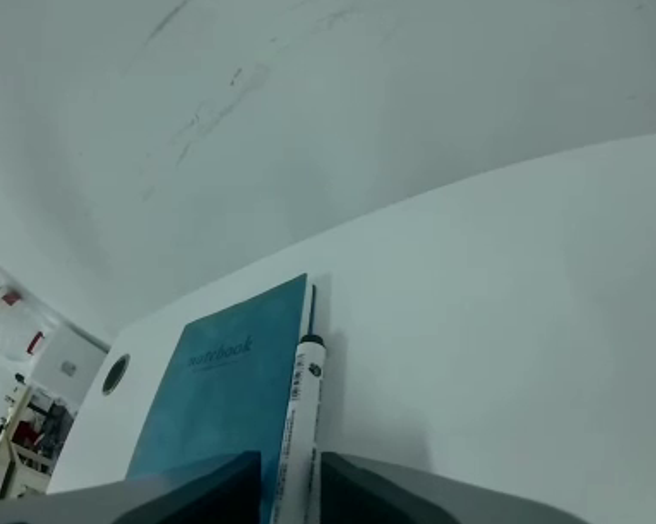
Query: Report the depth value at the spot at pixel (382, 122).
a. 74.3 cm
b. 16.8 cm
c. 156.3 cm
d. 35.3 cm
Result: d
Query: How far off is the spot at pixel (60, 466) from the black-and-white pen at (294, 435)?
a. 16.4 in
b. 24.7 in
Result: a
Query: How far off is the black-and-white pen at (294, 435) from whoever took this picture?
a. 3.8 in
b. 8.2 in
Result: a
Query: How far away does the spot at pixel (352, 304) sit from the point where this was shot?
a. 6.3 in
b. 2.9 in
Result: a
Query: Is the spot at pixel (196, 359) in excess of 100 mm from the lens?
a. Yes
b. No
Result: a
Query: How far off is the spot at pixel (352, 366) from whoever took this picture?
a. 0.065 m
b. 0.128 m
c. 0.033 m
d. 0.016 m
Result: b
